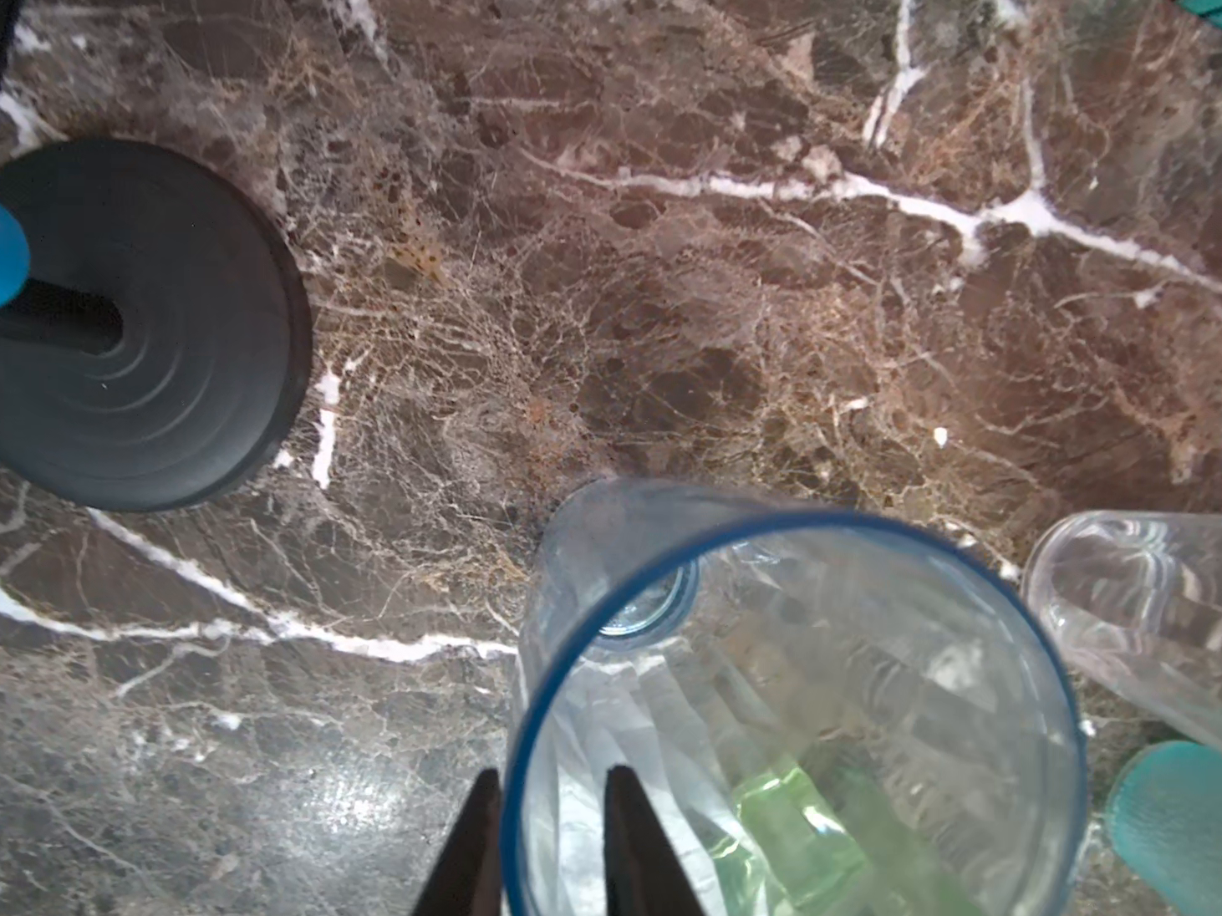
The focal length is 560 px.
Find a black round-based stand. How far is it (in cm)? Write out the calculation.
Position in the image: (140, 424)
Opposite edges: (74, 500), (187, 160)
Span in pixels = sqrt((187 - 74)^2 + (500 - 160)^2) = 358 px
Actual span: about 11.0 cm
Depth = focal length * actual span / span in pixels = 560 * 11.0 / 358 = 17.2 cm
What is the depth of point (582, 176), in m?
0.20
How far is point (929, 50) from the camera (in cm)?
20.5
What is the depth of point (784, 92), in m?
0.20
